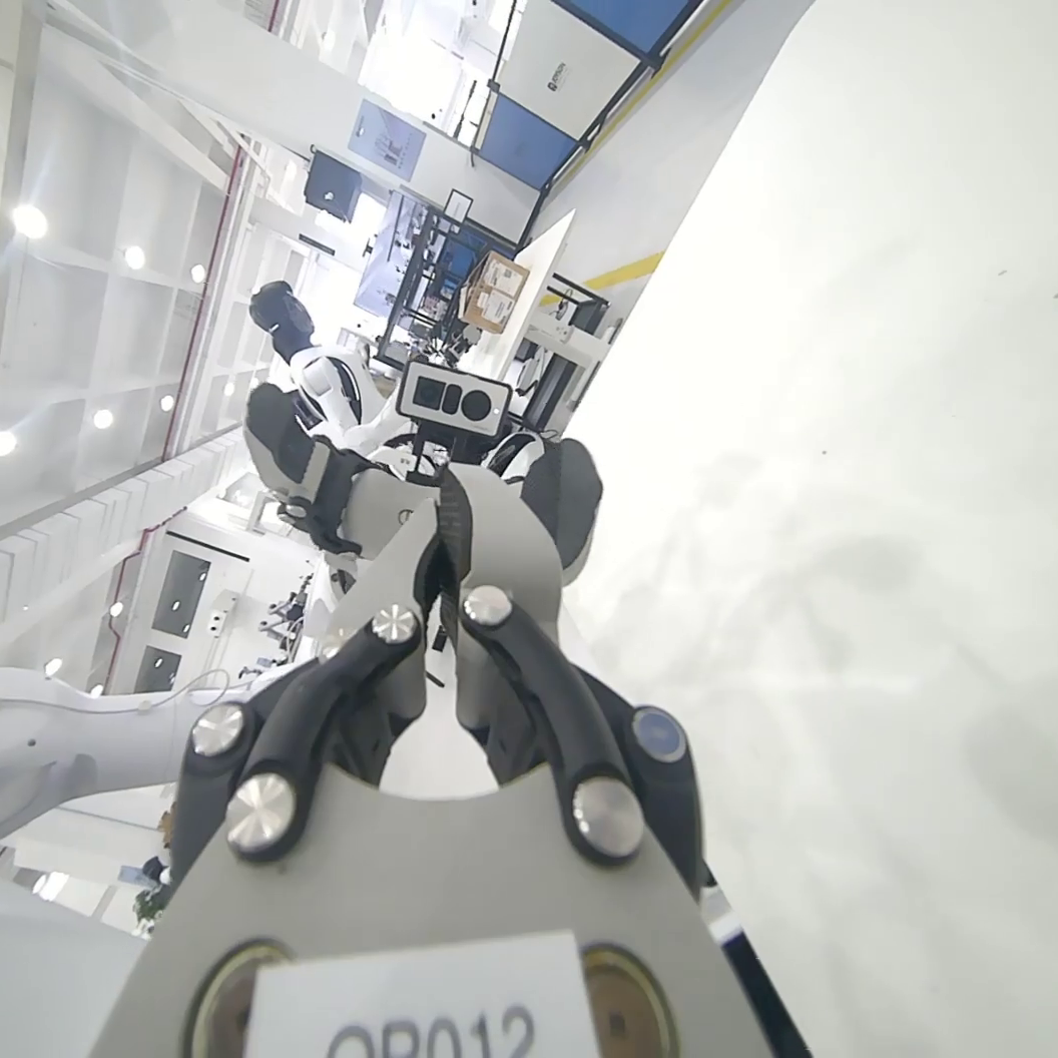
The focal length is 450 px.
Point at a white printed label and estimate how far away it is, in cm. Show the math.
Pixel: (511, 997)
Opposite edges: (253, 994), (586, 994)
Size in pixels = 586 − 253 = 333 px
Real size ≈ 3.4 cm
Distance from the camera = focal length × real size / size in pixels = 450 × 3.4 / 333 = 4.6 cm
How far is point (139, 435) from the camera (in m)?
4.532
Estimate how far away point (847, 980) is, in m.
0.155
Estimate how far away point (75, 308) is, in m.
3.493
